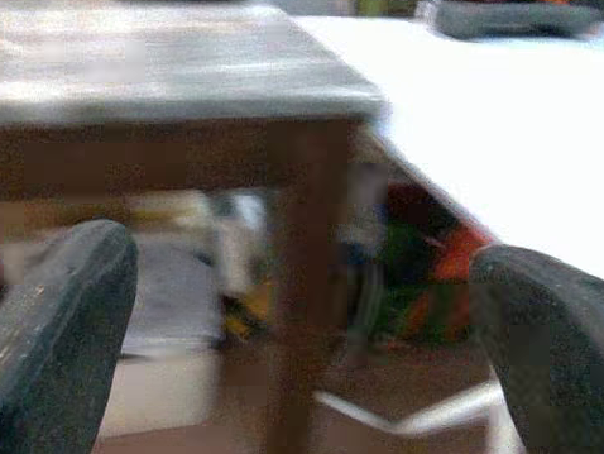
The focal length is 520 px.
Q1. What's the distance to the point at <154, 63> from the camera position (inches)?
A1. 16.8 inches

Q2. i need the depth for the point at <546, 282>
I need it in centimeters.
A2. 8.0 centimeters

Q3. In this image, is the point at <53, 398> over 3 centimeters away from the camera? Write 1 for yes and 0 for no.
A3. 1

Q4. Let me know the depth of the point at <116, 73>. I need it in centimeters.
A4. 39.6 centimeters

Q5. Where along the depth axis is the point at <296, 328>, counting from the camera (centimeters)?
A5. 56.9 centimeters

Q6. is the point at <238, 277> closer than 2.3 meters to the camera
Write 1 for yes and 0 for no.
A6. 1

